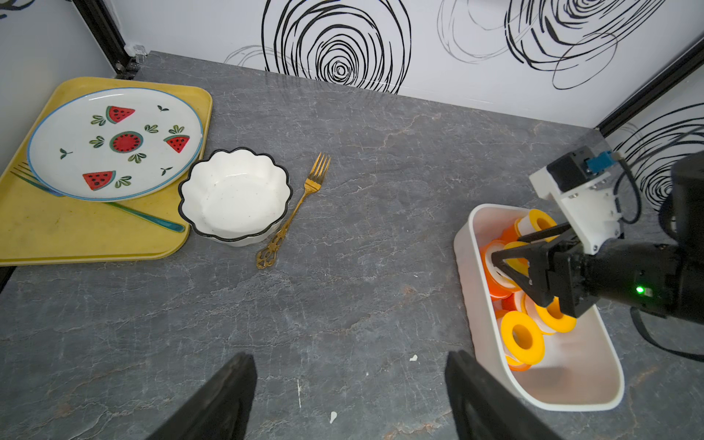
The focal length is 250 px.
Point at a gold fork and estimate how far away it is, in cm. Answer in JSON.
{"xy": [267, 254], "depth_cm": 33.9}
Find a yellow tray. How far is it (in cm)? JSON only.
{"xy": [86, 242], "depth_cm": 30.4}
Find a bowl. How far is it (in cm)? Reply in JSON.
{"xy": [235, 191], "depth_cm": 36.8}
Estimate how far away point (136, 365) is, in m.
0.262
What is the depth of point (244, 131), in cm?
43.6
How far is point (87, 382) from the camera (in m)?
0.248
